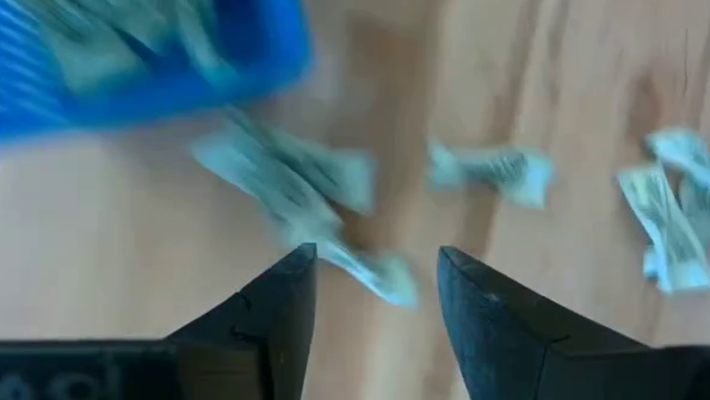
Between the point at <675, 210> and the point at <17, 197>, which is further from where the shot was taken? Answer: The point at <675, 210>
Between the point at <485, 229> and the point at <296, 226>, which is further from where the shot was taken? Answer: The point at <485, 229>
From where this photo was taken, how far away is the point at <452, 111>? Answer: Approx. 182 millimetres
